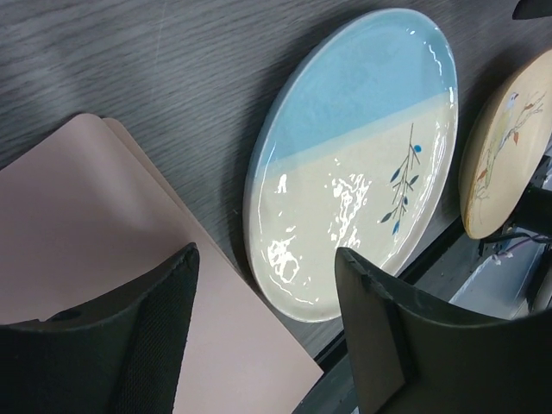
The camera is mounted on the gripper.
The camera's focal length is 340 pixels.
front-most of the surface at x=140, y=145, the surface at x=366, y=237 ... The surface at x=140, y=145
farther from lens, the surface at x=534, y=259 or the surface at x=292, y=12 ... The surface at x=534, y=259
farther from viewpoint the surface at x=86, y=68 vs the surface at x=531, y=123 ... The surface at x=531, y=123
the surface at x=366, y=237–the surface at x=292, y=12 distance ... 16.2 cm
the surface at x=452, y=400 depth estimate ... 6.0 cm
